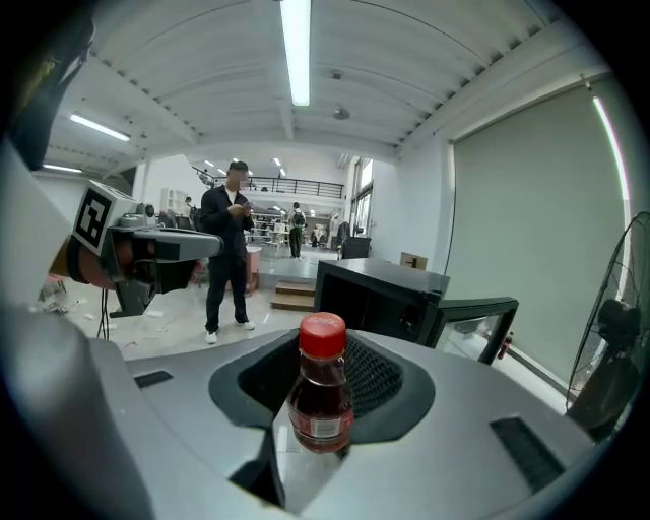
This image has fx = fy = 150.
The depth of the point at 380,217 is 3.31 metres.
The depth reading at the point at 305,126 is 2.14 metres.
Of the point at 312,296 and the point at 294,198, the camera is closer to the point at 312,296.
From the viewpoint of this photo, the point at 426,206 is 1.84 metres away.
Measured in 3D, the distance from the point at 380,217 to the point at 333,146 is 1.80 metres.
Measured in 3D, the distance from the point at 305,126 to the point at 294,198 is 2.93 metres.
